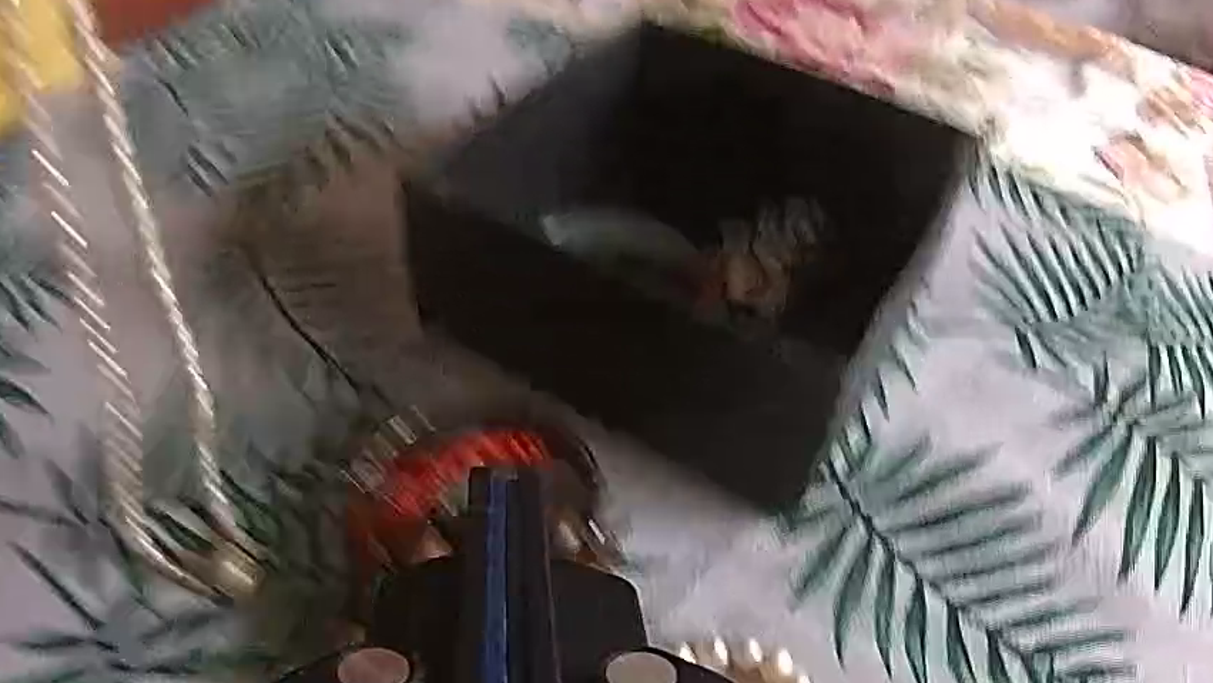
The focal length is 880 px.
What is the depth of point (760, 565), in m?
0.201
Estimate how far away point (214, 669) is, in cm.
18.2
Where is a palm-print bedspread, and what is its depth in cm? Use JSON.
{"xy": [1136, 518], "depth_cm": 19.7}
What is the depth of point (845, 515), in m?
0.210
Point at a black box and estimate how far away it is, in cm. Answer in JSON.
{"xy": [693, 133], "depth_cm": 30.4}
